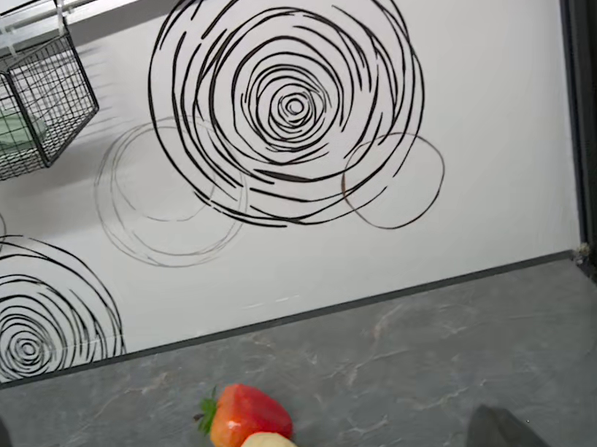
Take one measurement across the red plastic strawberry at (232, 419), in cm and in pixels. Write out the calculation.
Physical size ≈ 7.8 cm
Edge pixels: (200, 430), (280, 405)
Size in the image = √((280 - 200)² + (430 - 405)²) = 84 px
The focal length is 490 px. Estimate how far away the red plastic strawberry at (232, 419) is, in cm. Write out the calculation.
Depth = focal length × physical size / size in the image = 490 × 7.8 / 84 = 45.5 cm
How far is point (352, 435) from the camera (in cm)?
44.4
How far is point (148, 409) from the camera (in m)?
0.56
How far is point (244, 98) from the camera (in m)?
0.59
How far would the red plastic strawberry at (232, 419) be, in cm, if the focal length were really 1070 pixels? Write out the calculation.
Depth = focal length × physical size / size in the image = 1070 × 7.8 / 84 = 99.4 cm
